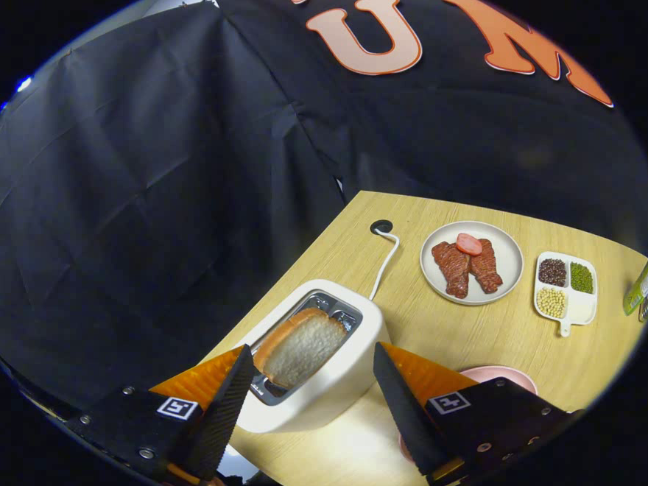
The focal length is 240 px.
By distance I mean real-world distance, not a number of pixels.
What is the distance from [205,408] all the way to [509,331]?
1.362ft

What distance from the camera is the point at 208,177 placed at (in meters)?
0.732

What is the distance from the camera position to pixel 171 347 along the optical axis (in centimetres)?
69.6

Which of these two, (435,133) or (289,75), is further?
(289,75)

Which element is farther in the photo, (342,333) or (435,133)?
(435,133)

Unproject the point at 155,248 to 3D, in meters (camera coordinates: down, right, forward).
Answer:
(0.016, -0.533, 0.637)

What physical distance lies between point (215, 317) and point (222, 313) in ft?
0.107

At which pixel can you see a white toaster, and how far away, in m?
(327, 373), 0.187 m

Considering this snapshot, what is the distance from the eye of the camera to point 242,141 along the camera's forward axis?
2.620 feet

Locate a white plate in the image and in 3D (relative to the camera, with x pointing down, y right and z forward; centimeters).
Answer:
(507,269), at (5.4, 34.4, 35.4)

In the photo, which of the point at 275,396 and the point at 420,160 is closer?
the point at 275,396

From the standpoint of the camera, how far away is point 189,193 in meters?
0.692

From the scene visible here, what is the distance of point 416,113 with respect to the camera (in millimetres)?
565

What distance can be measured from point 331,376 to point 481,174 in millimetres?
676

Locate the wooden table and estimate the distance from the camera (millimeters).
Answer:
(498,342), 273 millimeters

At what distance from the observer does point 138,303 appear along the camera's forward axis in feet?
1.967

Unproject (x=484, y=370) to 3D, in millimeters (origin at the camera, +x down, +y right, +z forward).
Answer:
(196, 223, 229)

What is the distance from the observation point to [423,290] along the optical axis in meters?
0.409

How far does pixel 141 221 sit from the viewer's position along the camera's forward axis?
23.03 inches

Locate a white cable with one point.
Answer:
(387,259)

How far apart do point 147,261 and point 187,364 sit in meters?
0.514

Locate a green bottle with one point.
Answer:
[643,289]
